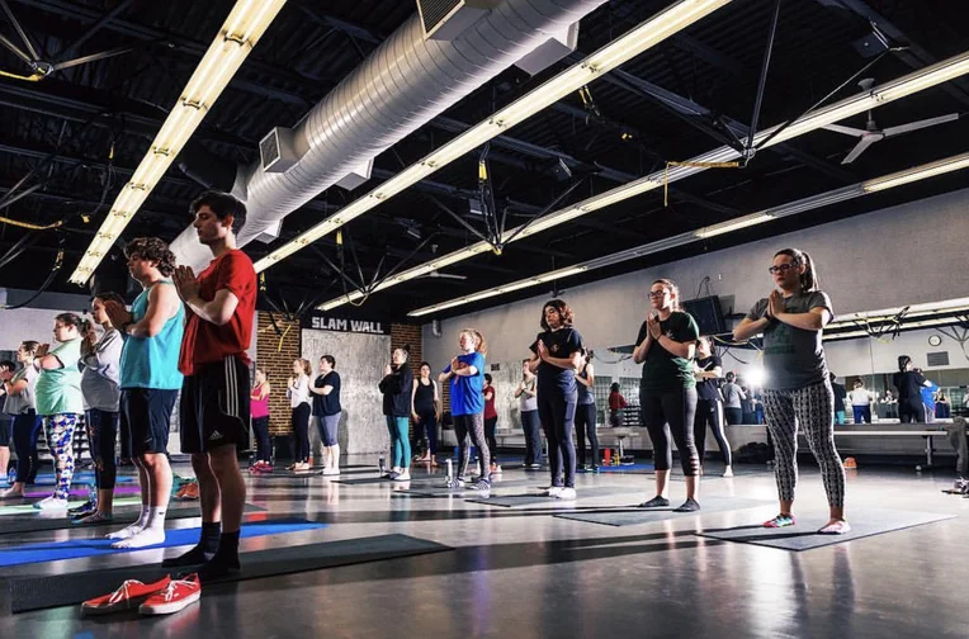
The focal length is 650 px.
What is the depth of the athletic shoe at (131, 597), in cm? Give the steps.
Edges: (90, 614), (168, 575)
True size across the line of sight ≈ 27.5 cm
Size in pixels = √((168 - 90)² + (614 - 575)²) = 87 px
Distance from the camera = focal length · true size / size in pixels = 650 · 27.5 / 87 = 205.5 cm
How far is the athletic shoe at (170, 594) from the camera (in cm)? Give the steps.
Edges: (139, 613), (200, 582)
True size across the line of sight ≈ 21.1 cm
Size in pixels = √((200 - 139)² + (613 - 582)²) = 68 px
Distance from the camera = focal length · true size / size in pixels = 650 · 21.1 / 68 = 201.7 cm
